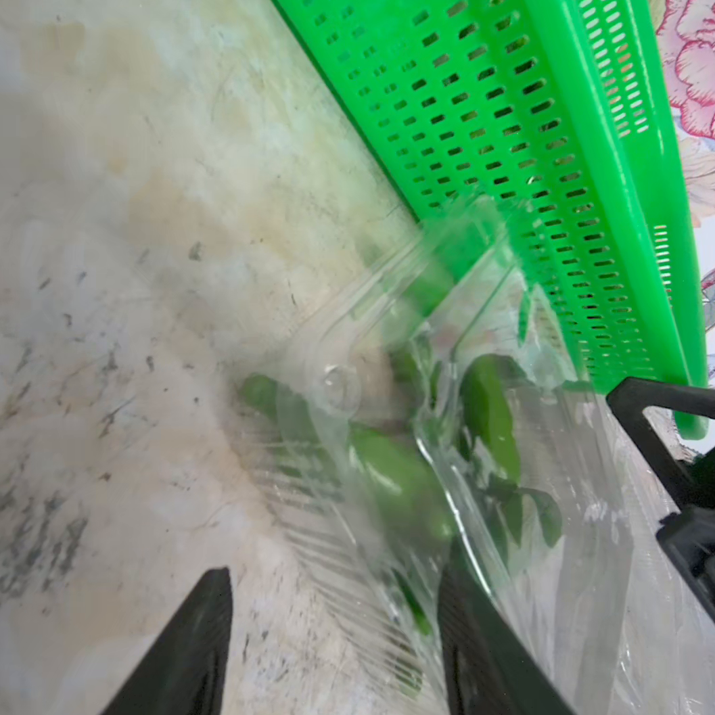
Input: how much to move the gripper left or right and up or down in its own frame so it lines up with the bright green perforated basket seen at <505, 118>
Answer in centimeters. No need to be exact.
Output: Right by 6 centimeters; up by 8 centimeters.
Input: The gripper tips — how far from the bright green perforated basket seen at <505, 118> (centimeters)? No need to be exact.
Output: 16 centimeters.
